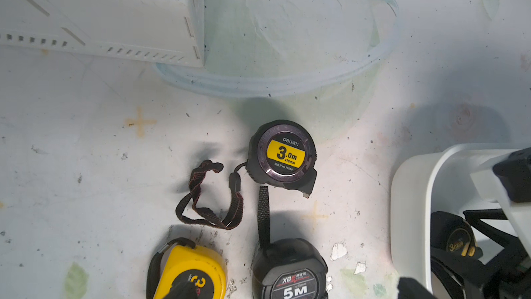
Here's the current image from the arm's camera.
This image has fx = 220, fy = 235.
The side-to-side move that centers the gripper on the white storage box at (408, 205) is 11 cm to the right.
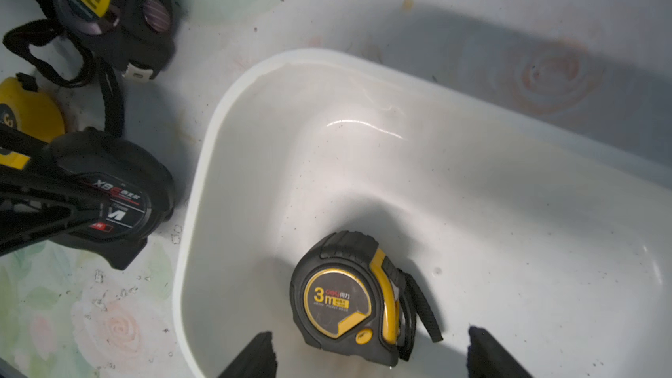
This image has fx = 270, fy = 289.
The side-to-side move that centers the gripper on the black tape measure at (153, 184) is 14 cm to the left.
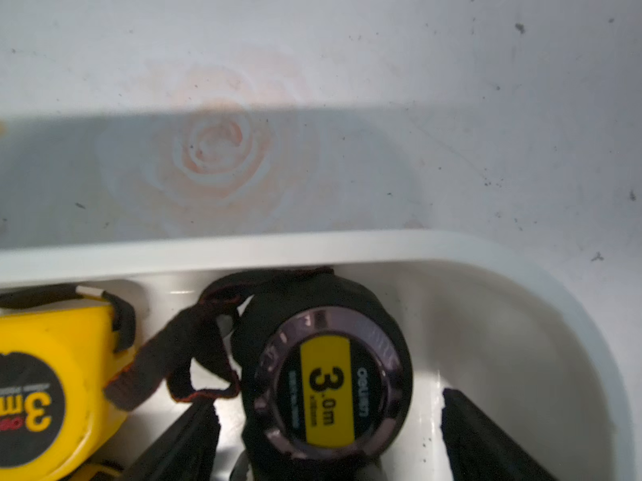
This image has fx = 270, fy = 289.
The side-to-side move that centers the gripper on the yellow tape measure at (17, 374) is 10 cm to the left.
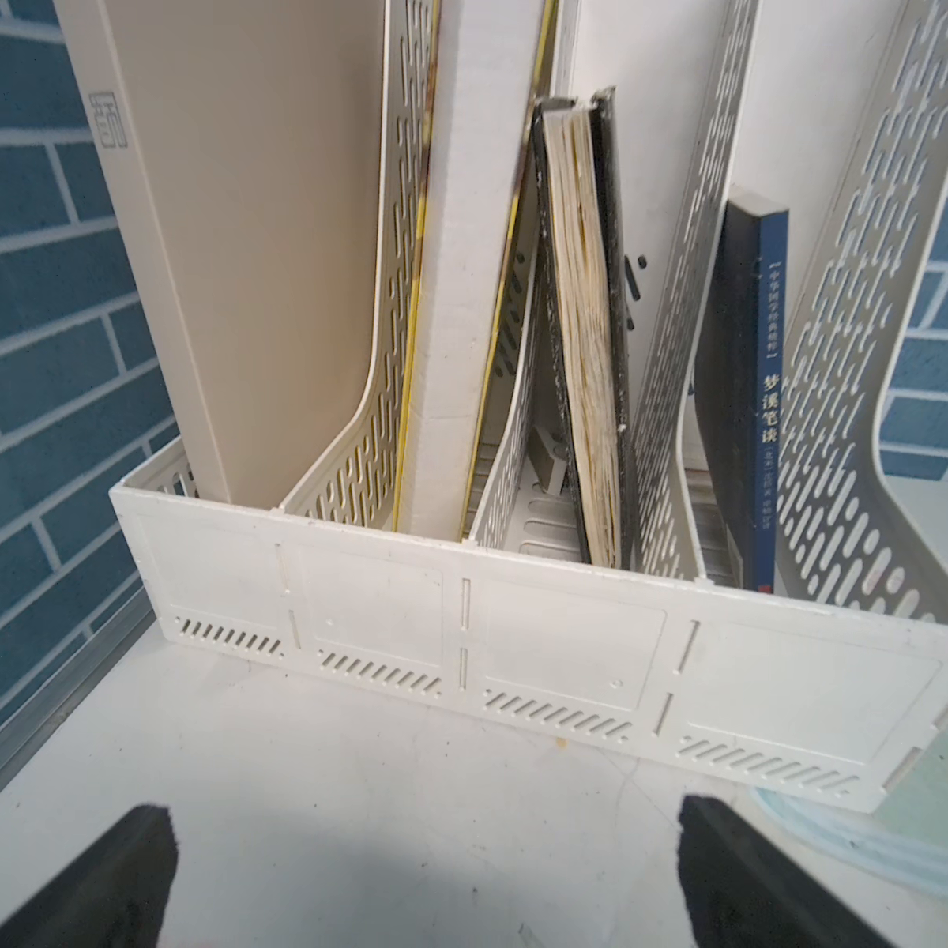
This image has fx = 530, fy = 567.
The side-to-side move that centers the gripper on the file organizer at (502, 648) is 3 cm to the right.
